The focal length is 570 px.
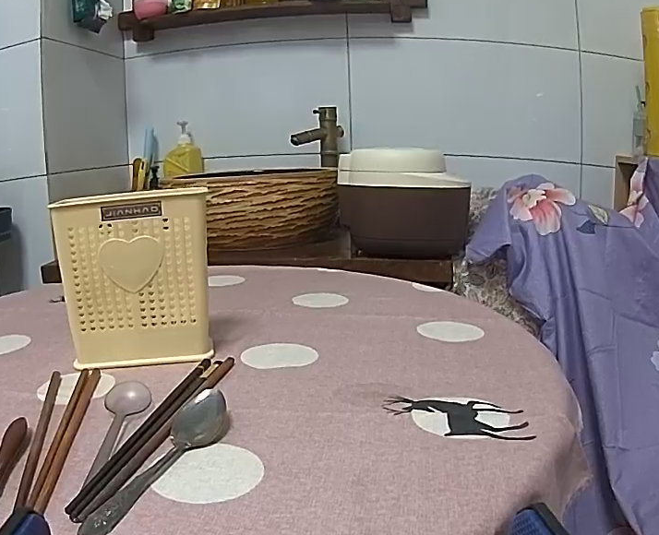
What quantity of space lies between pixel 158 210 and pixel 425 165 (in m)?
0.56

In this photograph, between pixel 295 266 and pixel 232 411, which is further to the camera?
pixel 295 266

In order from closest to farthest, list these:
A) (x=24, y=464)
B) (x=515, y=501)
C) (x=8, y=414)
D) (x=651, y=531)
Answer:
(x=515, y=501), (x=24, y=464), (x=8, y=414), (x=651, y=531)

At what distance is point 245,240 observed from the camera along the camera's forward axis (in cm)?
104.3

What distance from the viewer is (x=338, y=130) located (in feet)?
4.34

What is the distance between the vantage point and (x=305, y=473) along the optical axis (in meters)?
0.32

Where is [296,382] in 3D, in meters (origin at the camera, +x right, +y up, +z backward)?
(-0.026, -0.093, -0.454)

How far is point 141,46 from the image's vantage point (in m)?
1.38

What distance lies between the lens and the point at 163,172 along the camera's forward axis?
1363 mm

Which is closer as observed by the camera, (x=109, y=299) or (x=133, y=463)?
(x=133, y=463)

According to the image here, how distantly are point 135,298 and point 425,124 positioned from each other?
1048 millimetres

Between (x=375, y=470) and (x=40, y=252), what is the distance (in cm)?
101.9

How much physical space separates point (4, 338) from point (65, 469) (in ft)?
1.11

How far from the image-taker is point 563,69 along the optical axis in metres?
1.30

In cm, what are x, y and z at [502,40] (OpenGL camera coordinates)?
(43.7, 57.8, -130.1)

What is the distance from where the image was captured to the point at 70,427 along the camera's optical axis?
0.36m

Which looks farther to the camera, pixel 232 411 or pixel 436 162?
pixel 436 162

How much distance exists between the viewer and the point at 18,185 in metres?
1.07

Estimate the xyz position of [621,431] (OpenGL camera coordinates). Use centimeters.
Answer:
(47.0, -24.2, -78.9)

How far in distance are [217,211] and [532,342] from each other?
64.4 centimetres

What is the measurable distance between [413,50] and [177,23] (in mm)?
591

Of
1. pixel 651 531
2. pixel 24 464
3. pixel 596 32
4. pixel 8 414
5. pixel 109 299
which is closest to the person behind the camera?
pixel 24 464

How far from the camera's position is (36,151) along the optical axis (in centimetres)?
105.3
